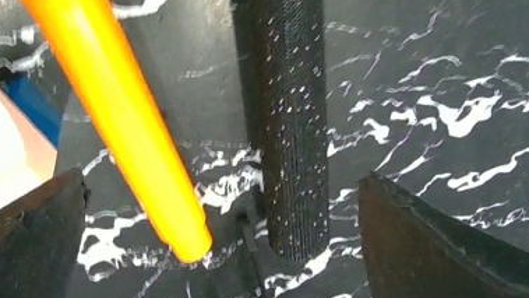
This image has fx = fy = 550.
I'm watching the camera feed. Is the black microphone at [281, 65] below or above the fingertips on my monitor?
above
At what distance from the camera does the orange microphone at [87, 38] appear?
~0.249 m
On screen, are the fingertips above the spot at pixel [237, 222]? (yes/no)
yes
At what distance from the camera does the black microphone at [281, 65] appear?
~0.279 m
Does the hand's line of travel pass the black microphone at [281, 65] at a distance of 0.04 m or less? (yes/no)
no
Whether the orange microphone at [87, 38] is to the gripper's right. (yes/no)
no
